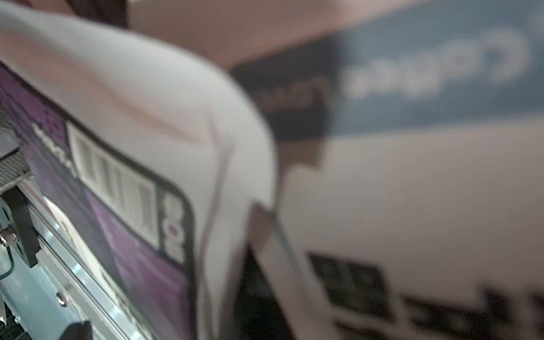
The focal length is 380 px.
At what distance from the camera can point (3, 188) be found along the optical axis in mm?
113

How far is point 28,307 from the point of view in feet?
1.19

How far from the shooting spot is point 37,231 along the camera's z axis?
0.20 m

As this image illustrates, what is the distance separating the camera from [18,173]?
0.11 m

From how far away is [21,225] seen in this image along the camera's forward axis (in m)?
0.19

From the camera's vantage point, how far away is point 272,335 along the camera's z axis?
0.09 meters

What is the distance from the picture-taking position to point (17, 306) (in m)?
0.44

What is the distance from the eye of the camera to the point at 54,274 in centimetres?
22.4
